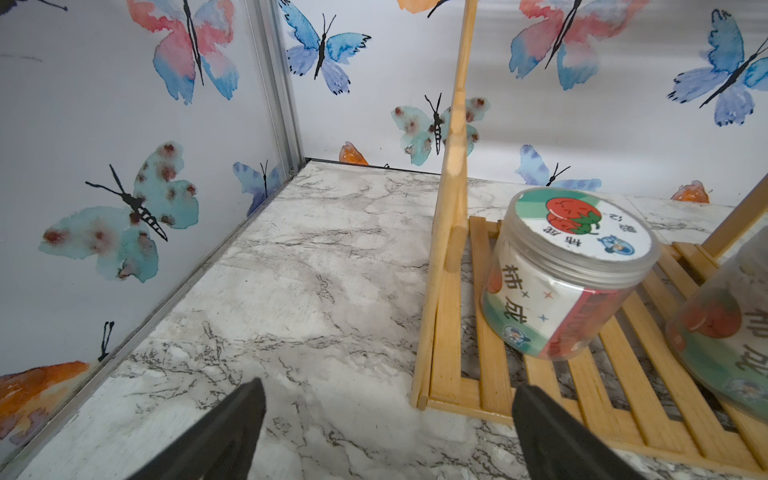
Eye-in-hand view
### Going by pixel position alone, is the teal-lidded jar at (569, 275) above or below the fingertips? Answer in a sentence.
The teal-lidded jar at (569, 275) appears above the fingertips in the picture.

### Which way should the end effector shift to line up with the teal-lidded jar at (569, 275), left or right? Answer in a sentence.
The teal-lidded jar at (569, 275) is positioned to the gripper's right.

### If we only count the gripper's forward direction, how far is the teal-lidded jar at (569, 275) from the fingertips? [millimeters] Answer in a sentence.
The forward offset of the teal-lidded jar at (569, 275) from the gripper's fingertips along the tool axis is 62 mm.

